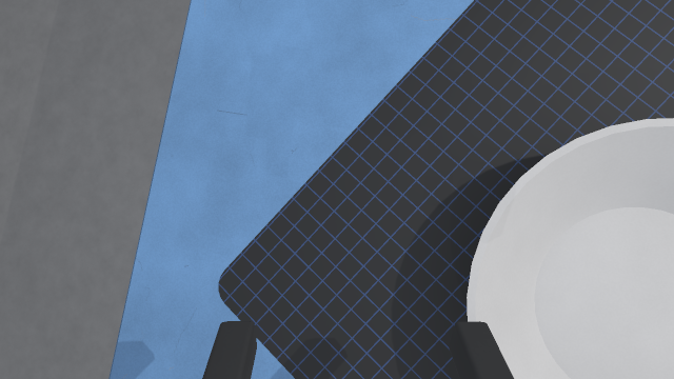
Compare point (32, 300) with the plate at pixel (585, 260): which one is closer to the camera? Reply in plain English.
Checking point (32, 300) against the plate at pixel (585, 260), the one with less depth is the plate at pixel (585, 260).
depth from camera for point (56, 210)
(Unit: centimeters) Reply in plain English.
Point (56, 210) appears at a camera distance of 116.9 centimeters.
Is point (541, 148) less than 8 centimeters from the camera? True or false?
False
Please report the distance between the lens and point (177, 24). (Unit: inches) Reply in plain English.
Point (177, 24) is at a depth of 46.2 inches.
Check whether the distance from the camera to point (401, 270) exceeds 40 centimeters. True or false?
False
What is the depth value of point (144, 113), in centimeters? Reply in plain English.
In this image, the depth of point (144, 113) is roughly 116.0 centimeters.
